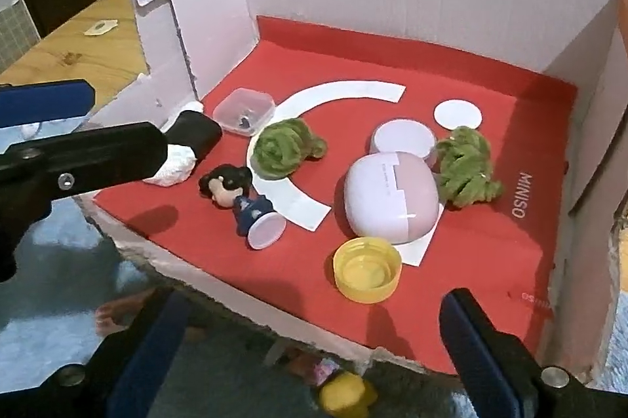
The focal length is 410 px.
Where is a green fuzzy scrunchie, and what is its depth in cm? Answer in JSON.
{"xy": [288, 143], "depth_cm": 21.5}
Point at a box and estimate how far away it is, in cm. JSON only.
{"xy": [562, 63], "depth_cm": 21.9}
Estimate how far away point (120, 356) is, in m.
0.072
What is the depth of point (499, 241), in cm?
18.7
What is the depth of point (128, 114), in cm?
24.5
